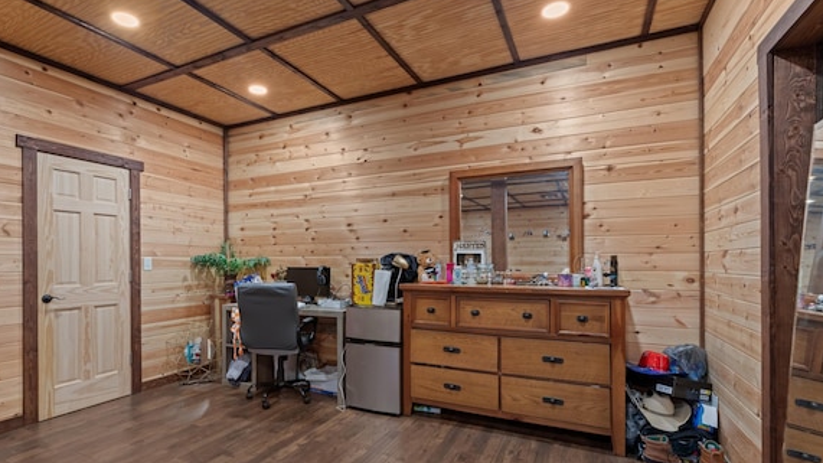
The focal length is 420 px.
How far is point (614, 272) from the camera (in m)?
3.018
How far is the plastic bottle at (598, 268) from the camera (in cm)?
295.7
